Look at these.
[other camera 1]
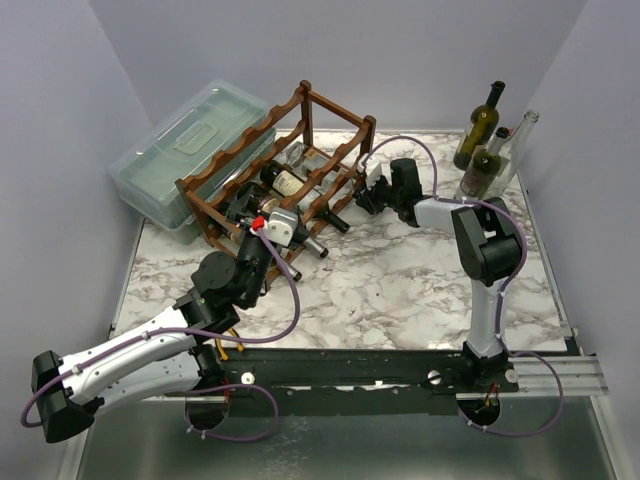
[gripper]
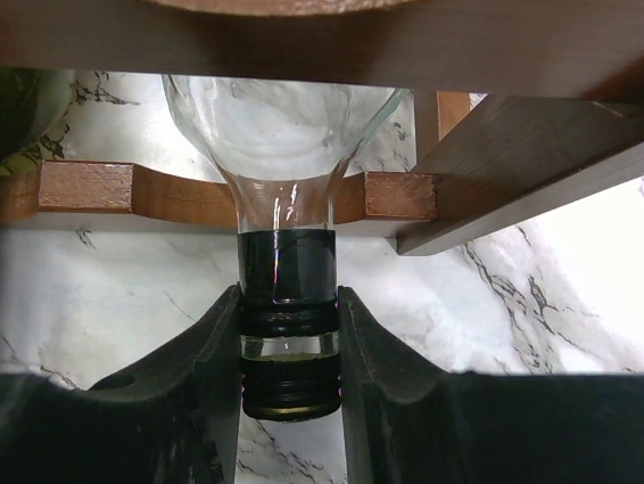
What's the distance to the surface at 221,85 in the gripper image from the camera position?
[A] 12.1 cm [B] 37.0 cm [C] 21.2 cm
A
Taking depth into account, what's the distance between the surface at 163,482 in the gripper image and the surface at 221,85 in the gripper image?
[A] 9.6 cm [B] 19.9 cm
A
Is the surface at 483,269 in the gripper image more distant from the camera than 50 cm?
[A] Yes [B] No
B
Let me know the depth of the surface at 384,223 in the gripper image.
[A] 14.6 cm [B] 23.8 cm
A
